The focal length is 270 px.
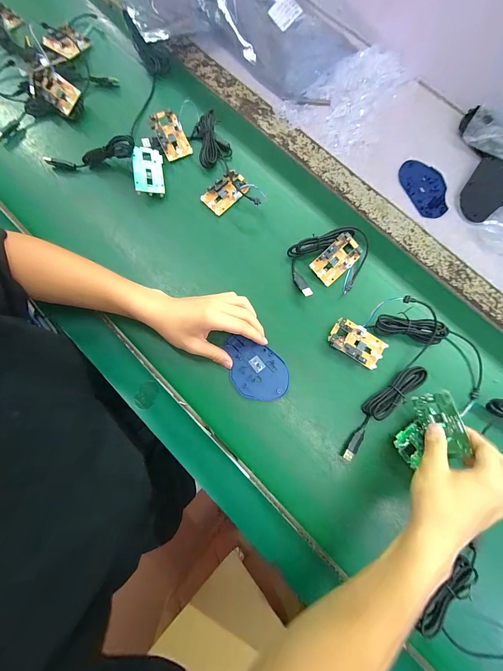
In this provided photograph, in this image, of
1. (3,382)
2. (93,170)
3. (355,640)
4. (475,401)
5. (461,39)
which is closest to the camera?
(355,640)

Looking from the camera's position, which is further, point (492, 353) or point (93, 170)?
point (93, 170)

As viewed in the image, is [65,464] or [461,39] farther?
[461,39]

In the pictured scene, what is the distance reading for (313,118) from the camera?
0.48 meters

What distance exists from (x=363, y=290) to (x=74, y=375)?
0.44 m

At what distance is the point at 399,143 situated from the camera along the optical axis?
0.47m

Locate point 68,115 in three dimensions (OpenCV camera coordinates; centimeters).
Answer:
(-32.3, -38.9, 47.0)

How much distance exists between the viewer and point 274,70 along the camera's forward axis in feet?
1.62

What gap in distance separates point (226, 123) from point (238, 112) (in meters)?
0.04

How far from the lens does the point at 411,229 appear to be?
0.43 m

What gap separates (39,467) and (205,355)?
0.696 feet

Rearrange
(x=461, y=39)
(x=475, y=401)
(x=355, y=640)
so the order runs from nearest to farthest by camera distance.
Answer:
(x=355, y=640) < (x=475, y=401) < (x=461, y=39)

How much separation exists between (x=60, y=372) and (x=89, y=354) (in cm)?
4.4

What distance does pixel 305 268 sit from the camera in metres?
0.42

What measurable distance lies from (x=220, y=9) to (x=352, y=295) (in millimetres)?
589

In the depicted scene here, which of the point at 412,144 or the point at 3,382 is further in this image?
the point at 412,144

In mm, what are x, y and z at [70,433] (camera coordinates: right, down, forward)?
(-223, 122, 329)

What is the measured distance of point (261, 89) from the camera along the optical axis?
19.33 inches

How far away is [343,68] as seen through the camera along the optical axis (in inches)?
18.71

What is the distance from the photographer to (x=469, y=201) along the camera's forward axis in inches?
17.34

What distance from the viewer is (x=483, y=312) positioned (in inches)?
16.07

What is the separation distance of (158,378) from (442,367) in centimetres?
41.5

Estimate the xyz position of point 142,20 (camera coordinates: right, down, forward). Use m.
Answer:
(-0.190, -0.549, 0.464)
